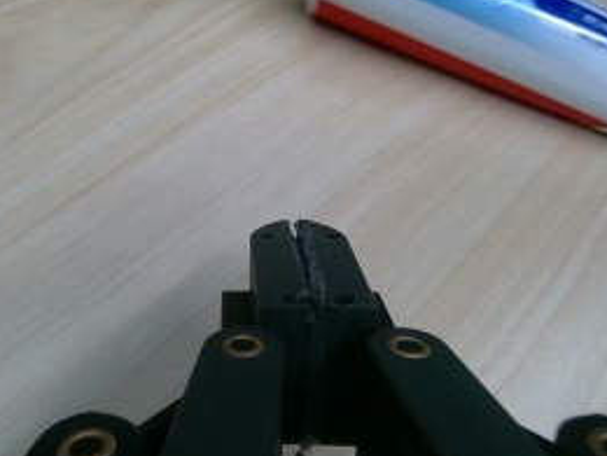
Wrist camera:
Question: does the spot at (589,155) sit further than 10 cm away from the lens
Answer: Yes.

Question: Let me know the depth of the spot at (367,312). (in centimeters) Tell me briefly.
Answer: I'd say 7.9 cm.

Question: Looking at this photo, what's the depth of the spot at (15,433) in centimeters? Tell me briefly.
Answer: 10.3 cm from the camera.

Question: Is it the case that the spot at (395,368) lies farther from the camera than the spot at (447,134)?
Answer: No.

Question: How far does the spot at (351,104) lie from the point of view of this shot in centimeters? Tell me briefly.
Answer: Somewhere near 17.2 cm.

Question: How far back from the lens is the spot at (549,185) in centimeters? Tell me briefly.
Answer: 17.3 cm.

